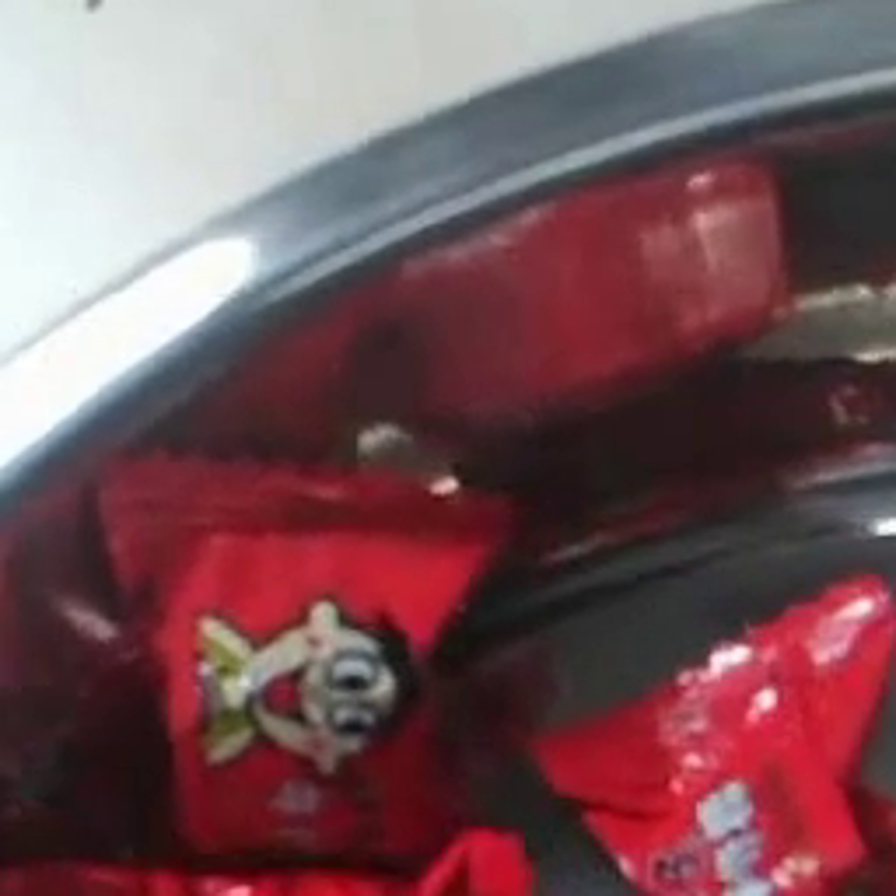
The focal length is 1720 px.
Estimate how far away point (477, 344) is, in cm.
12.2
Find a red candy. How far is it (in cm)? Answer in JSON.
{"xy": [299, 593], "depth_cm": 11.9}
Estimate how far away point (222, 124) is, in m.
0.160
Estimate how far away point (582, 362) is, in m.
0.125
